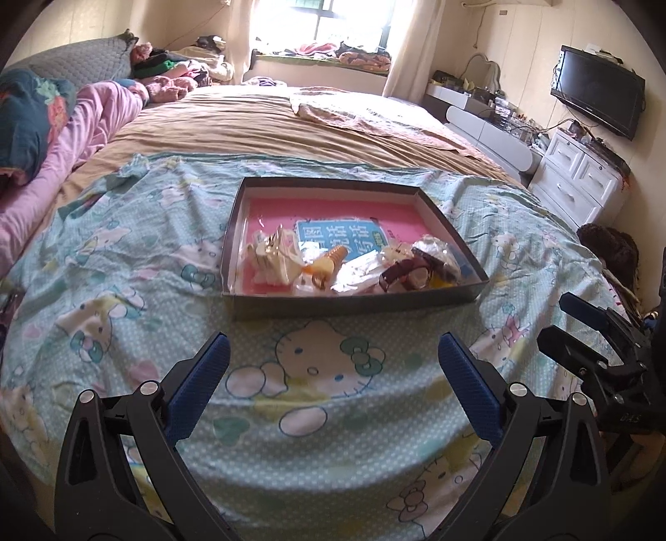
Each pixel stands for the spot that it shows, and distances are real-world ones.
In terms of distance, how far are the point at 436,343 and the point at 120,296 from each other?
0.349 metres

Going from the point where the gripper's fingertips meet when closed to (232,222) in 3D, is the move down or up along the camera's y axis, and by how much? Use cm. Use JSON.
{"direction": "up", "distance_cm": 8.6}

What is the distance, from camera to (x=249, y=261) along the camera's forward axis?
28.7cm

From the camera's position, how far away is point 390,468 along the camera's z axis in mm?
146

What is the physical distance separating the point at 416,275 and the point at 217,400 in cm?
22.6

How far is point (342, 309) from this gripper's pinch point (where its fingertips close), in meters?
0.116

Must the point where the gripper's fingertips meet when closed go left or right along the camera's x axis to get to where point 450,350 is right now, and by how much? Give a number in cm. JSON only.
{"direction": "right", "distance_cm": 5.1}

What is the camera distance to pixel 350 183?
15.92 inches

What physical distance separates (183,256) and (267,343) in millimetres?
150

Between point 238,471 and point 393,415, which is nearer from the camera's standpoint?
point 238,471

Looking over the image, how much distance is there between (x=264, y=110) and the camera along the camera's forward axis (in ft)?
2.669

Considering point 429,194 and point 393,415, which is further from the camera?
point 429,194

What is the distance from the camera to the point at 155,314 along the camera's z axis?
0.209m

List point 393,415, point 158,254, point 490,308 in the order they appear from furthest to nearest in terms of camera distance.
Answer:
1. point 490,308
2. point 158,254
3. point 393,415

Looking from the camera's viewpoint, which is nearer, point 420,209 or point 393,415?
point 393,415

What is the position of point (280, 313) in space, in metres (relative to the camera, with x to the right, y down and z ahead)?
(-0.049, 0.045, 0.234)

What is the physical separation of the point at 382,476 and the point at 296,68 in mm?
3022

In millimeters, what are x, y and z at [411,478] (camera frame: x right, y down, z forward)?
(64, 171, 145)

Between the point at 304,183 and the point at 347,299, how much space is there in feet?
0.756

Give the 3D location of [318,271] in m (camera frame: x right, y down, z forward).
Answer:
(-0.013, 0.006, 0.242)

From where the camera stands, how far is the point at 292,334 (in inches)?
9.15

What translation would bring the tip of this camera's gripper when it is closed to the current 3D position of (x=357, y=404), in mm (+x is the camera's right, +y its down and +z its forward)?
(20, 78, 56)

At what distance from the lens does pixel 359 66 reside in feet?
7.046

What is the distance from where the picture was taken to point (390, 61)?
2.111 meters

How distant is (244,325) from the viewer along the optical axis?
0.748ft

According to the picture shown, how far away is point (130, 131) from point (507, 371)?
1.139 m

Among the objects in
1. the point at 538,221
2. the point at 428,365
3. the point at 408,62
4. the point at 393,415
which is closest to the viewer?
the point at 393,415
